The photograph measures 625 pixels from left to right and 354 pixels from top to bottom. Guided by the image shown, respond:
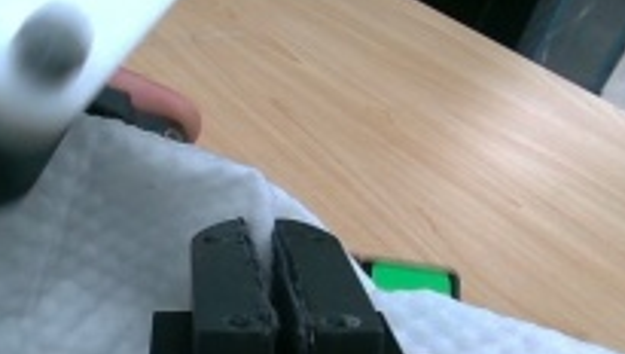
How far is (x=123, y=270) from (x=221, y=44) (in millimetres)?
366

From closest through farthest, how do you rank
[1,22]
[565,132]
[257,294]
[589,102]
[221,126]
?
[1,22], [257,294], [221,126], [565,132], [589,102]

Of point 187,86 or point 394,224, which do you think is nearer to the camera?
point 394,224

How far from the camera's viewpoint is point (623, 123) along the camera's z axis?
507mm

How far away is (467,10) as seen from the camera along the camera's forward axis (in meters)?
1.430

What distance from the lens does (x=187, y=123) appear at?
15.6cm

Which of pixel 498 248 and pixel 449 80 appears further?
pixel 449 80

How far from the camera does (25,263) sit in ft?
0.364

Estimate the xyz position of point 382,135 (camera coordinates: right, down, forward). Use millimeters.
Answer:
(40, -24, 411)

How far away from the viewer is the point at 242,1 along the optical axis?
1.759 ft

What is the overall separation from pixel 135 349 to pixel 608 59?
200.7 centimetres

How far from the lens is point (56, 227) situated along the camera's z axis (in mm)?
117

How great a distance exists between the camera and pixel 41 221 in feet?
0.377

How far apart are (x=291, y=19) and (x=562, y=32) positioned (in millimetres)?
1398

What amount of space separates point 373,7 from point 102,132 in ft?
1.603

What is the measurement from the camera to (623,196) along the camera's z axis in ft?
1.372

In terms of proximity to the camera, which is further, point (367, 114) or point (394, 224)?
point (367, 114)

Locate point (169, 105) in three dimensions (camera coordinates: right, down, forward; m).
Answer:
(-0.033, -0.016, 0.149)

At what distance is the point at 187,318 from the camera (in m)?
0.102

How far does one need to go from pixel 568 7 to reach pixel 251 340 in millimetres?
1682

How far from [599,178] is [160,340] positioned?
1.263 feet

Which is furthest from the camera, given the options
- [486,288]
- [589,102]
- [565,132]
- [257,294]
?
[589,102]

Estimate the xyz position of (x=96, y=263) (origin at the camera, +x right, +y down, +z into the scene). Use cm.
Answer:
(-4.0, 1.6, 11.7)
